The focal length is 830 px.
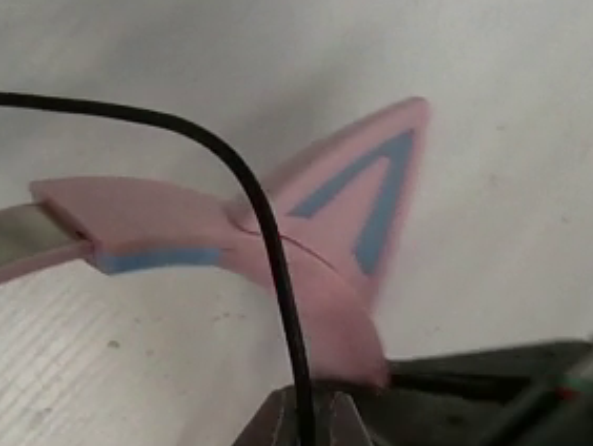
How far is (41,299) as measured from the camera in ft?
0.749

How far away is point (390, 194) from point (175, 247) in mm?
59

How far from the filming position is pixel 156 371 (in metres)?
0.252

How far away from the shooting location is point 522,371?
18.2cm

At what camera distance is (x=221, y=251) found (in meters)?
0.156

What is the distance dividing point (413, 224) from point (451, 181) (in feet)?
0.066

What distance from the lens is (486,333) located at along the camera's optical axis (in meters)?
0.319

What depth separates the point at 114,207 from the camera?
0.150m

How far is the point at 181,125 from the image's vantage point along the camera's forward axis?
23.2 centimetres

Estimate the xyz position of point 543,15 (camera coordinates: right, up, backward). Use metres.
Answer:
(0.085, 0.070, -0.286)

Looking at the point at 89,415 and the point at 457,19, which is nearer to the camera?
the point at 89,415

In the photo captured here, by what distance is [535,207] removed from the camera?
0.312 meters

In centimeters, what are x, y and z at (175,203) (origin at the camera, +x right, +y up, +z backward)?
(-2.2, 0.3, -15.8)

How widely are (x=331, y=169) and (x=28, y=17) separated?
0.088 m

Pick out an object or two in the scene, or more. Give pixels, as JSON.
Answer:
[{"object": "black cable", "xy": [272, 255]}]

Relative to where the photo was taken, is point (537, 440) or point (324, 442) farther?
point (537, 440)

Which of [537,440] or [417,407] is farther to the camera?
[417,407]

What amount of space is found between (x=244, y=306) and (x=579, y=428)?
0.128 m
